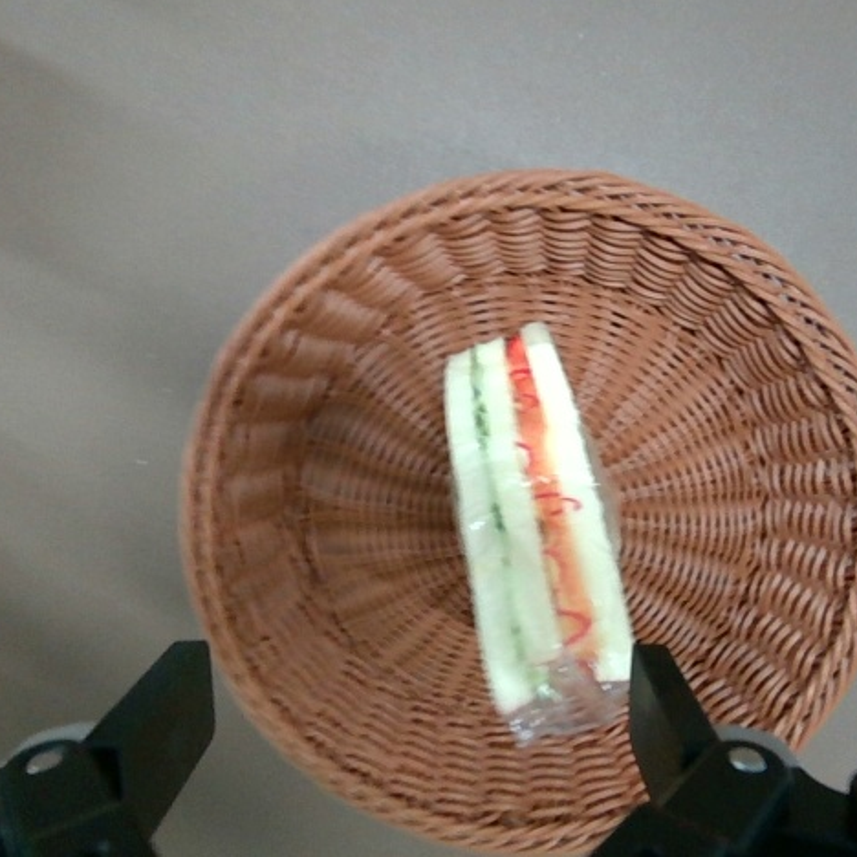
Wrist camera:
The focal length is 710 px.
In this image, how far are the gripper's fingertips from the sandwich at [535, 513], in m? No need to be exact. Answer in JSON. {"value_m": 0.09}
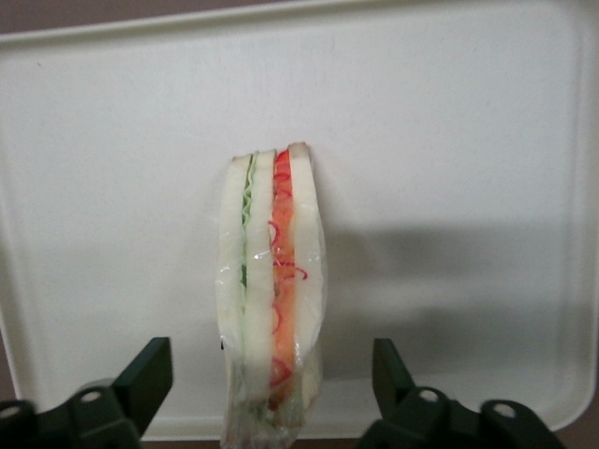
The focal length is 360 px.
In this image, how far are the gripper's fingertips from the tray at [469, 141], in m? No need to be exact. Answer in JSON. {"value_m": 0.16}
